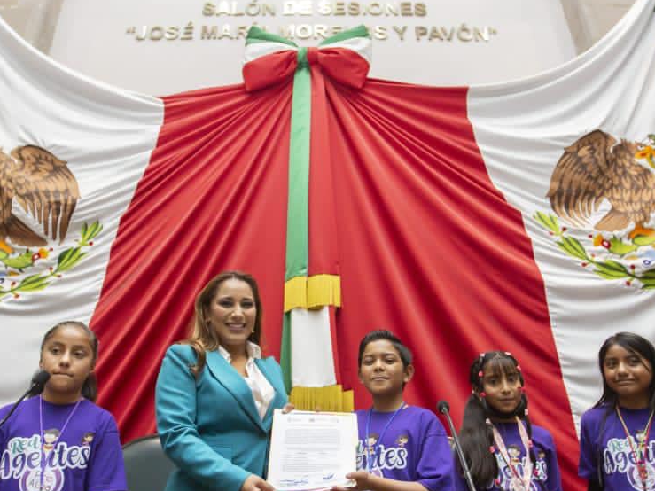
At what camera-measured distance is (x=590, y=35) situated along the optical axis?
160 inches

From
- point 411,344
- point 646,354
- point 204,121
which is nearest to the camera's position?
point 646,354

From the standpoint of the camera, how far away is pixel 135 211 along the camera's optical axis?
9.84ft

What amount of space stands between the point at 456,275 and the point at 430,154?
22.4 inches

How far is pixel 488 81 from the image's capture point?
13.3 ft

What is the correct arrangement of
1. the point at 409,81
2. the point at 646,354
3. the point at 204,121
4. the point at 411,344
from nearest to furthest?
the point at 646,354, the point at 411,344, the point at 204,121, the point at 409,81

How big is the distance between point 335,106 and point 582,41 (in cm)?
172

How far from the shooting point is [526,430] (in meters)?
2.14

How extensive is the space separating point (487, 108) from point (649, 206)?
78cm

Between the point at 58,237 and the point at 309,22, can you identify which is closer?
the point at 58,237

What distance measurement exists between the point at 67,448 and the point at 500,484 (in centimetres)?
115

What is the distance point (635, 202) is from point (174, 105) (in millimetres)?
1961

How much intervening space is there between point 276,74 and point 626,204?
155cm

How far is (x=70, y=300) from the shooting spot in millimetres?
2797

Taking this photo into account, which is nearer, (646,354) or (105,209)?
(646,354)

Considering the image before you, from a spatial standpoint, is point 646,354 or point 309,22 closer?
point 646,354

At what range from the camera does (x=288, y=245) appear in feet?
9.15

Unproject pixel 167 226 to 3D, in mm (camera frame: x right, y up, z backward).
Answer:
(-636, 74, -2935)

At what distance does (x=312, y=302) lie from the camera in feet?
8.64

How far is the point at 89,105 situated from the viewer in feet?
10.7

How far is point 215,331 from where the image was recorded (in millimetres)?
2022

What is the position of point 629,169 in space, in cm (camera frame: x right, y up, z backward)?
(122, 30, -306)

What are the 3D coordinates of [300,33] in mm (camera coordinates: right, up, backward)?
(-156, 1179, -4190)
